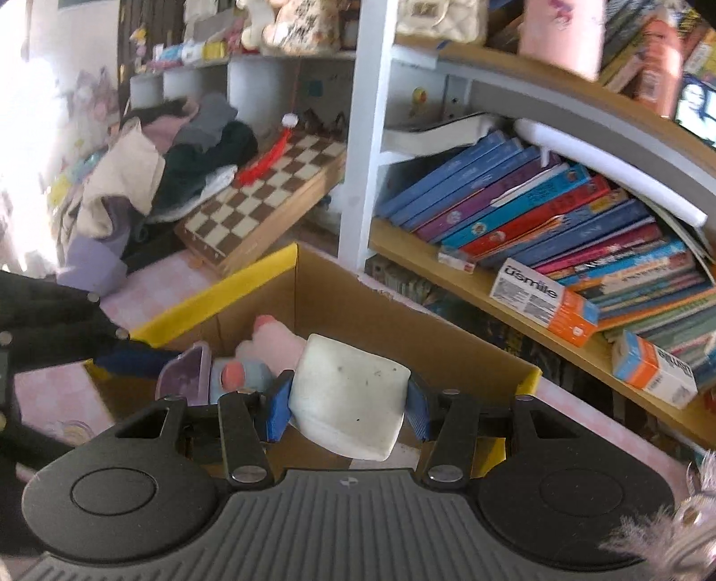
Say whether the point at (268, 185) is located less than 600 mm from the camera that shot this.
Yes
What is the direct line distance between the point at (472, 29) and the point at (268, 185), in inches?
13.6 in
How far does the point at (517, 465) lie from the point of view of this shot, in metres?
0.054 m
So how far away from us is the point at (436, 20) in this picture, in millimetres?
262 mm
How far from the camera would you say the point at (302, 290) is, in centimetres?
32.3 cm
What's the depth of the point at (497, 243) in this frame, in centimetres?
41.4 cm
